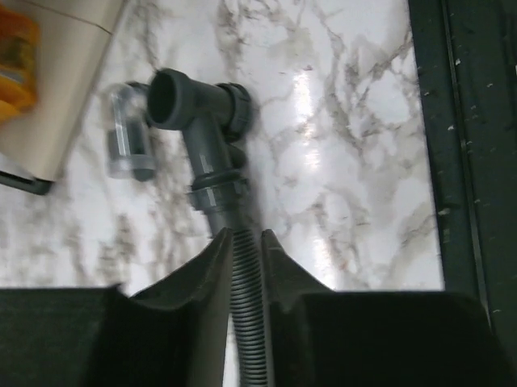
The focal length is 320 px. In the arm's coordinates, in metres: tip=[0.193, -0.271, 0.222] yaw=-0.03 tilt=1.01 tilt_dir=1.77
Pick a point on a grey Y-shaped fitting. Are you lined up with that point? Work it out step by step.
Grey Y-shaped fitting: pixel (211, 114)
Going straight down, the gripper lands at: (320, 232)
Error right in the image: about -0.096 m
Error up in the image: about 0.120 m
Image right, in the arm's axes = (cos(yaw), sin(yaw)) = (cos(-0.03), sin(-0.03)) = (1.000, -0.030)
Image up, in the arm's axes = (-sin(yaw), cos(yaw)) = (0.030, 1.000)
Move = error right * image right + error up * image up = -0.096 * (1.000, -0.030) + 0.120 * (0.030, 1.000) = (-0.092, 0.123) m
New position = tip + move = (0.193, -0.271) + (-0.092, 0.123) = (0.101, -0.148) m
Length of the move = sqrt((-0.092)^2 + 0.123^2) = 0.154 m
Lined up (within 0.02 m)? 0.154 >= 0.02, so no
